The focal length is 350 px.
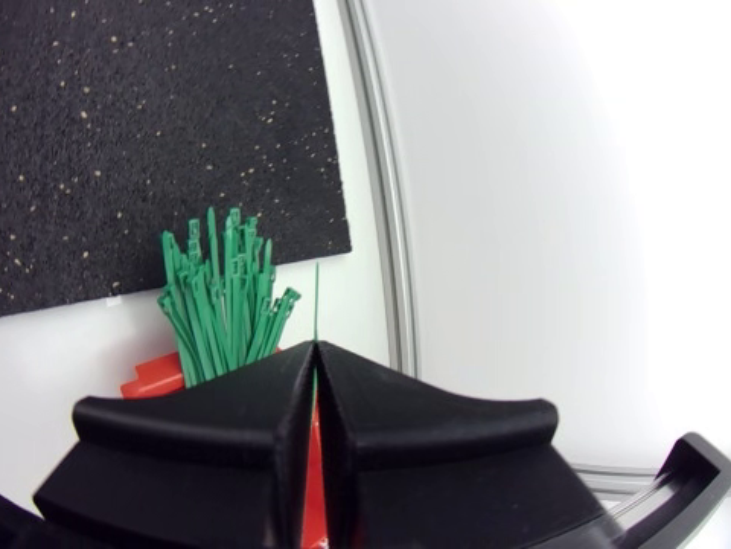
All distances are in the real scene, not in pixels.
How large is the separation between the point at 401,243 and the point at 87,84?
1.522ft

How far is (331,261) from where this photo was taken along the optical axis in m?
0.463

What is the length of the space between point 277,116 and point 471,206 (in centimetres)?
29.8

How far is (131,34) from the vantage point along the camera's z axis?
0.732 ft

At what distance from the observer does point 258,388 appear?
2.36 inches

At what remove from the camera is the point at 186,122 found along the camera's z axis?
0.937 ft

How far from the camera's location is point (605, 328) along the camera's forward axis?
390 millimetres

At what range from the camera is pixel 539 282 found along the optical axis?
445 mm

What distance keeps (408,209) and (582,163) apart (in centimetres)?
28.3

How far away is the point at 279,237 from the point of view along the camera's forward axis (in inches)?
14.92

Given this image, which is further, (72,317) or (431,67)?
(431,67)

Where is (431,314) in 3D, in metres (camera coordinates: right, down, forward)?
(0.110, 0.066, 0.563)

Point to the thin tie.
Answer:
[314,311]

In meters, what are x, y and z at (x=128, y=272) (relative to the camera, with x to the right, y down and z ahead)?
(-0.202, 0.000, 0.248)

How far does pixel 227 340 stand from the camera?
0.834 feet

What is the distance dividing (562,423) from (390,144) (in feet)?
1.693

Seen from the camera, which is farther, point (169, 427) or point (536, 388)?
point (536, 388)

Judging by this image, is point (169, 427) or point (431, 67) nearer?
point (169, 427)
